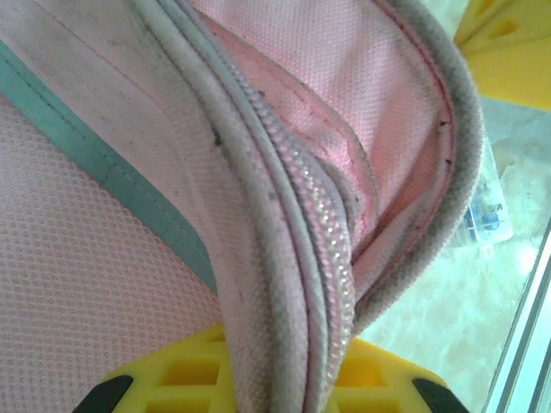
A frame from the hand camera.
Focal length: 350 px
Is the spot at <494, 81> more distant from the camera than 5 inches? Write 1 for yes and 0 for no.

0

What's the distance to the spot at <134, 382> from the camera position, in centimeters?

The depth is 6.1 centimeters.

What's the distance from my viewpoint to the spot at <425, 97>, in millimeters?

About 70 millimeters from the camera.

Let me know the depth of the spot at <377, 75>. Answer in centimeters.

7.3 centimeters or so.

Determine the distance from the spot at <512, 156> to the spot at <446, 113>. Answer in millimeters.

I'd say 301 millimeters.

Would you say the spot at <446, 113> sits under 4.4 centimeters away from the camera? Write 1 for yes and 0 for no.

0

